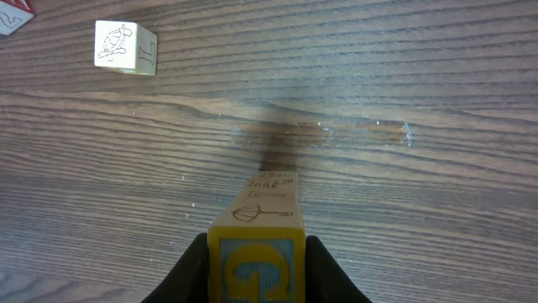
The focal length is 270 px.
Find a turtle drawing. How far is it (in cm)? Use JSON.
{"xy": [114, 40], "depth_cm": 18.2}
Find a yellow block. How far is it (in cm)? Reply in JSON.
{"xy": [256, 242], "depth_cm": 8.3}
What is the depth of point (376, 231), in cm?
20.3
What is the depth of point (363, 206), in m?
0.202
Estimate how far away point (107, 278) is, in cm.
23.3
